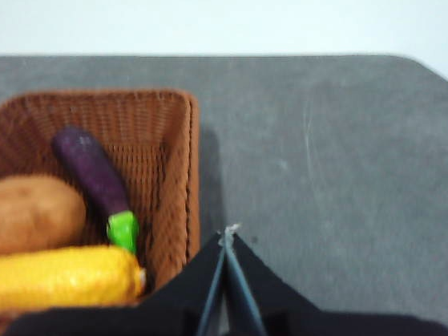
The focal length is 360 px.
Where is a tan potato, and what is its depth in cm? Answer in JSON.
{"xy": [19, 213], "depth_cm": 22.3}
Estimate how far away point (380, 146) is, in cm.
42.6
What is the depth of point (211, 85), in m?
0.579
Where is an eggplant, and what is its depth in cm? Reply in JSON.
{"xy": [78, 151], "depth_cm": 30.6}
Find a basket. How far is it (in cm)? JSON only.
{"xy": [146, 129], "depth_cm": 39.8}
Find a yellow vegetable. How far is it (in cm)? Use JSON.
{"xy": [103, 275], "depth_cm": 20.3}
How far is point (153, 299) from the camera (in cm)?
8.3
